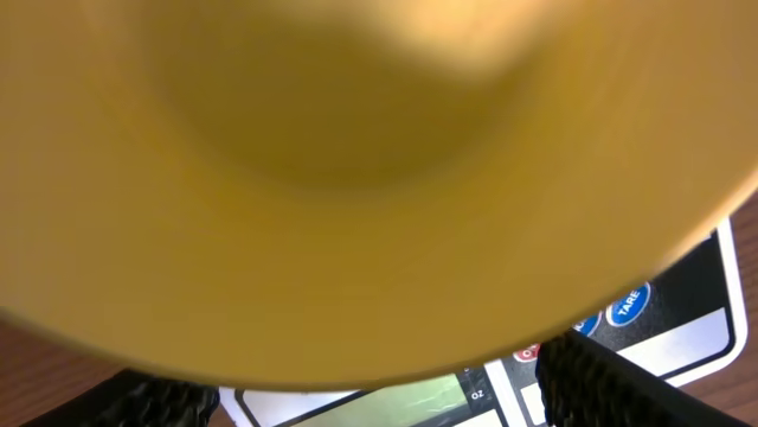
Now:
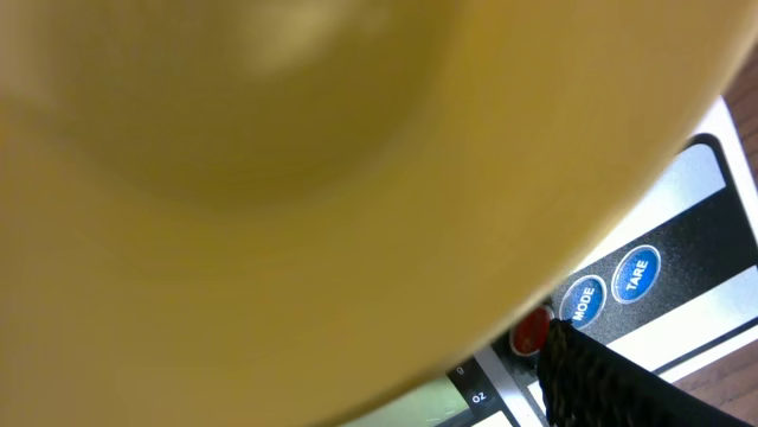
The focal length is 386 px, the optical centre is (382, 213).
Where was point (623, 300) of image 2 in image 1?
[614, 323]
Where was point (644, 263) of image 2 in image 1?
[637, 294]
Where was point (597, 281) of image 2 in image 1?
hidden
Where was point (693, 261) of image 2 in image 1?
[674, 298]
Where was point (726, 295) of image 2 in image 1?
[696, 331]
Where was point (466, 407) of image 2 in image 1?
[464, 402]
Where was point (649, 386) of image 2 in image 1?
on the gripper
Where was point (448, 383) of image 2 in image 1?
[454, 378]
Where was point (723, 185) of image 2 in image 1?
[708, 237]
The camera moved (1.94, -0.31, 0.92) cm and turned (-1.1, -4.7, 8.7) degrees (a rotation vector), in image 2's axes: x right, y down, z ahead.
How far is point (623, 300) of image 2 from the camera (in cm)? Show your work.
Same point in image 1: (614, 323)
Lens distortion: small
With the camera's turn undone = (614, 323) rotated by (1.1, 4.7, -8.7) degrees = (673, 280)
Disparity in x = 673 - 623 = 50 px
Pixels from centre = 673 - 382 = 291 px
Depth = (focal length * move right - pixels from centre * move ahead) / disparity = (386 * 1.94 - 291 * 0.92) / 50 = (748.84 - 267.72) / 50 = 481.12 / 50 = 9.6 cm
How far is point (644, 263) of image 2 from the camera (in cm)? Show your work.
Same point in image 1: (637, 294)
Lens distortion: small
With the camera's turn undone = (637, 294) rotated by (1.1, 4.7, -8.7) degrees = (694, 247)
Disparity in x = 694 - 644 = 50 px
Pixels from centre = 694 - 382 = 312 px
Depth = (focal length * move right - pixels from centre * move ahead) / disparity = (386 * 1.94 - 312 * 0.92) / 50 = (748.84 - 287.04) / 50 = 461.8 / 50 = 9.2 cm
